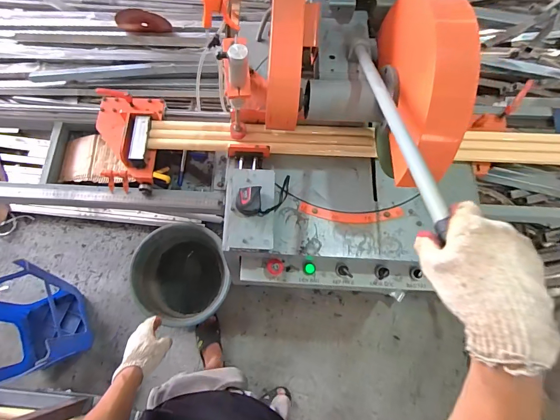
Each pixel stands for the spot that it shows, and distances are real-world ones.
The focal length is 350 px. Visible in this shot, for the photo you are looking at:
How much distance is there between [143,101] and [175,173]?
0.723ft

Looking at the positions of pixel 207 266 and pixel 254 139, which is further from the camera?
pixel 207 266

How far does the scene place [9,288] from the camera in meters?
1.470

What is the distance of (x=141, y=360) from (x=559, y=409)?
1671 mm

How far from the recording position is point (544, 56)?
176.6 centimetres

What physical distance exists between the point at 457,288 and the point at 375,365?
132.8cm

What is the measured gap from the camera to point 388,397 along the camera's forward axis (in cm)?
145.2

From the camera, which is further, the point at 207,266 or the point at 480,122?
the point at 207,266

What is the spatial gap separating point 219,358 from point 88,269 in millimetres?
707

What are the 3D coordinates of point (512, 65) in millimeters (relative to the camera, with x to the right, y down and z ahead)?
(999, -633, 1687)

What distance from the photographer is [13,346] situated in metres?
1.466

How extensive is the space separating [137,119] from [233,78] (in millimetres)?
339

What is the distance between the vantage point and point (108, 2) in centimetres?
181.1

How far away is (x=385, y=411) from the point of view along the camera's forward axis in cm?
143.3

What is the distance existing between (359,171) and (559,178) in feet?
3.276

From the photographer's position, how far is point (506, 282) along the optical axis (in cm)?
30.1

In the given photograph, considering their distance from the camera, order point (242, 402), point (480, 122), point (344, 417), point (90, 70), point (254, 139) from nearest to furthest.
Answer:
point (242, 402), point (254, 139), point (480, 122), point (344, 417), point (90, 70)

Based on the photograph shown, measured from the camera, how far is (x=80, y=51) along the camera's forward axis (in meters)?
1.764

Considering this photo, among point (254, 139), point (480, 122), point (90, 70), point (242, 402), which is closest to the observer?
point (242, 402)

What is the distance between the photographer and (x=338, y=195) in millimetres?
921

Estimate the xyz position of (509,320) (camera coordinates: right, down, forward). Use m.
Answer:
(0.168, 0.082, 0.288)

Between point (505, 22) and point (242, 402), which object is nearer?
point (242, 402)

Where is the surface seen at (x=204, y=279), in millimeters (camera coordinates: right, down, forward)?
(-338, 308, 1531)
